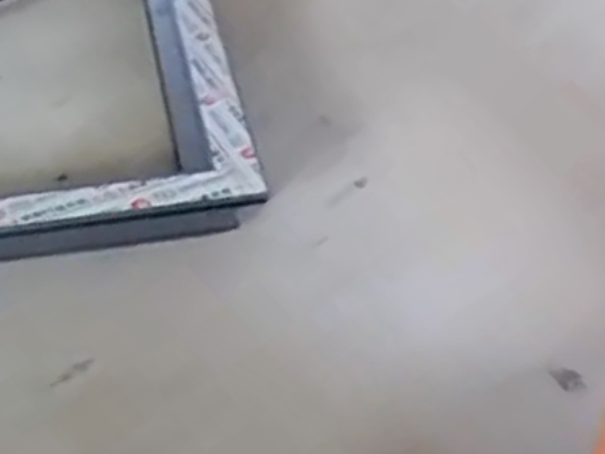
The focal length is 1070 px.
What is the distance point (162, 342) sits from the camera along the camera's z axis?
81.6 cm

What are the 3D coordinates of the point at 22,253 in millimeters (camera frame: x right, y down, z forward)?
(-227, 21, 842)

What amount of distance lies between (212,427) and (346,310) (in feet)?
0.505

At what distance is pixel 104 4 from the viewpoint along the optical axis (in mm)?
1265

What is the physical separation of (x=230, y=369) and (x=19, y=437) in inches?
6.21

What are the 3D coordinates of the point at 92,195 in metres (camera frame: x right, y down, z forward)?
(-0.165, -0.025, 0.825)

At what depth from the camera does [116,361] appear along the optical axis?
78.7 centimetres

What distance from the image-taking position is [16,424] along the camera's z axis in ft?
2.354

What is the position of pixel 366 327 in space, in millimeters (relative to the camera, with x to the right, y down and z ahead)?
(47, 76, 807)

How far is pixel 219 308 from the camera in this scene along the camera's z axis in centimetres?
80.7

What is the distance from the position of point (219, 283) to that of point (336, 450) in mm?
182

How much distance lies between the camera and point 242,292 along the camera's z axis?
2.690 ft

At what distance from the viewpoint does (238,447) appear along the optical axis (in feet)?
2.306

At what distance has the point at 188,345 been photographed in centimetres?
78.7

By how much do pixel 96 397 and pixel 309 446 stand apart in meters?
0.156

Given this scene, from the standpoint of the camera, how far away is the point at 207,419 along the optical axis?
728 mm
